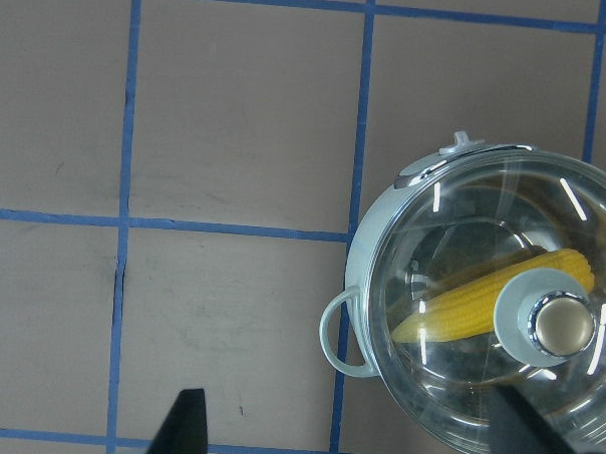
1. Are the camera and pixel [0, 52] more than 0.36 m apart?
Yes
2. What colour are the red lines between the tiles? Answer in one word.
Blue
3. Range to the corn @ [456, 306]? I need it in m.
The camera is 0.407 m from the corn @ [456, 306].
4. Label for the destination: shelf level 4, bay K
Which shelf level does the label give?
The label gives shelf level 4.
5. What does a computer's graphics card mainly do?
It mainly produces the images that are shown on the screen.
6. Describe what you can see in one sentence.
A pot with a clear lid and a yellow corn cob inside sits on a tiled surface with blue lines, and my dark gripper fingers show at the bottom edge.
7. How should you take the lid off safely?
I should grip the knob in the middle and lift the lid straight up, taking care not to knock the glass.
